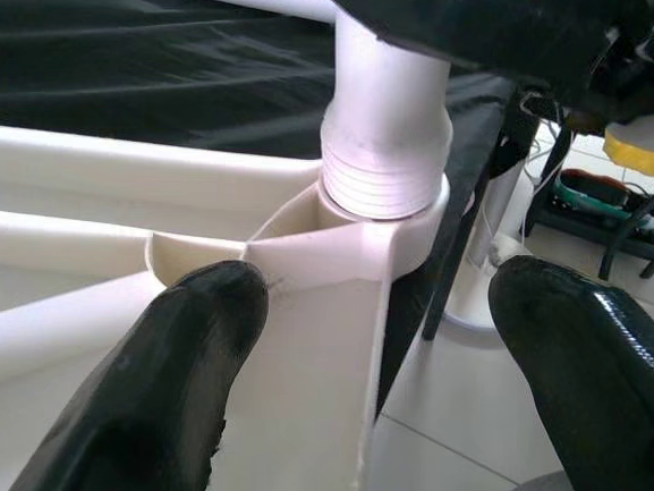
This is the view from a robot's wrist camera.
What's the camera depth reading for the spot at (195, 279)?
approximately 8.4 cm
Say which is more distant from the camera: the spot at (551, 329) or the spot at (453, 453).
the spot at (453, 453)
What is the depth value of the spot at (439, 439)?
approximately 85.6 cm
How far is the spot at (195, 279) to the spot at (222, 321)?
approximately 1.0 cm
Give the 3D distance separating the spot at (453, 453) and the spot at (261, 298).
approximately 86.6 cm
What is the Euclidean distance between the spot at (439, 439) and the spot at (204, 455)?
approximately 88.4 cm
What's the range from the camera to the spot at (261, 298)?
approximately 9.8 cm
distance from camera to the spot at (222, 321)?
approximately 8.0 cm
